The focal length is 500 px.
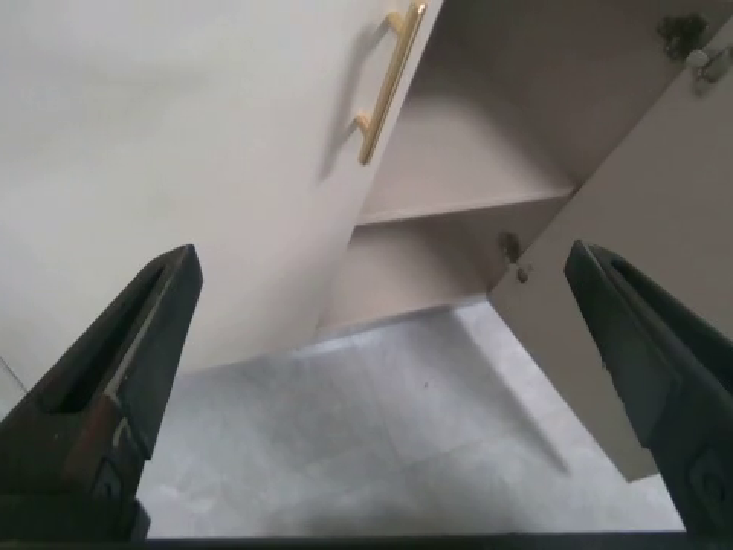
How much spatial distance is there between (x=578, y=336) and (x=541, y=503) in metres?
0.328

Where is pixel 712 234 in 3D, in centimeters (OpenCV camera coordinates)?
(42.9, -5.0, 62.4)

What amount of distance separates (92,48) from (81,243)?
198 mm

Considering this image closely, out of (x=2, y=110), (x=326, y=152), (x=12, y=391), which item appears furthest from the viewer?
(x=12, y=391)

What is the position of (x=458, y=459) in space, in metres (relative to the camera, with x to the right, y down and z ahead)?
(0.169, 0.338, 0.912)

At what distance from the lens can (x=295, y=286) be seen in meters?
0.648

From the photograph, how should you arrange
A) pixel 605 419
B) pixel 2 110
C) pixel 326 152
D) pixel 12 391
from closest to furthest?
pixel 2 110, pixel 326 152, pixel 12 391, pixel 605 419

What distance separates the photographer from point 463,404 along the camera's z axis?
38.39 inches

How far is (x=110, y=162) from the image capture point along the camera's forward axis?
36.6cm

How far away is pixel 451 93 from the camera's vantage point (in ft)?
2.745

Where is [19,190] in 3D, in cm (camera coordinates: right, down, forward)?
(-25.6, -6.2, 35.5)

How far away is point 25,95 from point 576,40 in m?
0.705

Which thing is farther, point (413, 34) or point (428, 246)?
point (428, 246)

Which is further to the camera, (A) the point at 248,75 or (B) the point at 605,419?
(B) the point at 605,419

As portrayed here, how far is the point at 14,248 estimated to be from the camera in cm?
40.2

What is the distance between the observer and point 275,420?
2.814 feet

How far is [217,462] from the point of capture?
796mm

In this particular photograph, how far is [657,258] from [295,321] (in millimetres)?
515

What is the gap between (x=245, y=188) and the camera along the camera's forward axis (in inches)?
17.76

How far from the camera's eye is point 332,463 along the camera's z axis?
33.34 inches

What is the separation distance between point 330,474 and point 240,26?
72.1cm

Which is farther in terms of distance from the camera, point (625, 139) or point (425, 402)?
point (425, 402)

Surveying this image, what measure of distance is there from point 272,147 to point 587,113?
517 mm
